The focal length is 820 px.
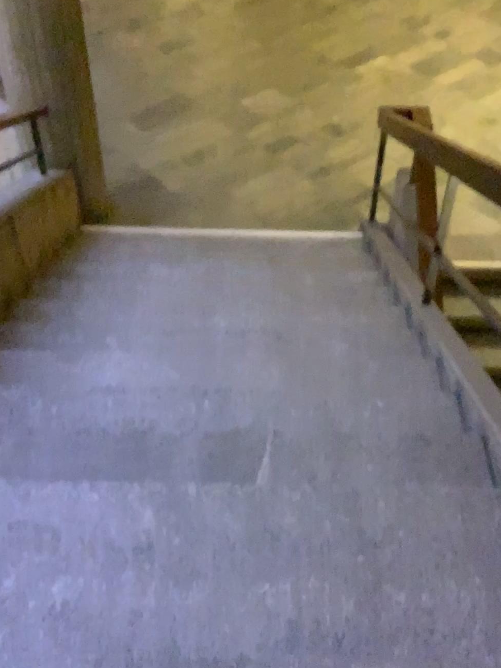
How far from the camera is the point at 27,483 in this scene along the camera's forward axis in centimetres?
235

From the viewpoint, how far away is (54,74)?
4889mm

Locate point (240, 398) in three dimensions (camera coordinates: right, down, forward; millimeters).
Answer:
(-34, 230, 2912)

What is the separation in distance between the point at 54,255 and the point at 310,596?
3158 mm

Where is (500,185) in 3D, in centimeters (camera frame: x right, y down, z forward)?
(76, -45, 247)

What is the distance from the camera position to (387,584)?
1.93 meters

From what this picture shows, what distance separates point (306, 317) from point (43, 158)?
2.11 m

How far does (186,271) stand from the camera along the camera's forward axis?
14.1ft

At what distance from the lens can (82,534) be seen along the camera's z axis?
2068mm

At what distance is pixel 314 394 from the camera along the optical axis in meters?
2.95

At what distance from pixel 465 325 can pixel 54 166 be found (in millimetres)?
2820

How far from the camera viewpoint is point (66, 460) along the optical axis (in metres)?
2.50

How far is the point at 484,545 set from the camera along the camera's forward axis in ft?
6.75

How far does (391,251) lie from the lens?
4518mm

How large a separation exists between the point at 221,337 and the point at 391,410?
2.89 feet

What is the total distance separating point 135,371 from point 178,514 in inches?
38.6

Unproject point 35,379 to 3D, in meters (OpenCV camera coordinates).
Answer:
(-0.78, 0.16, 3.00)

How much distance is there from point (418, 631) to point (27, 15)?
162 inches
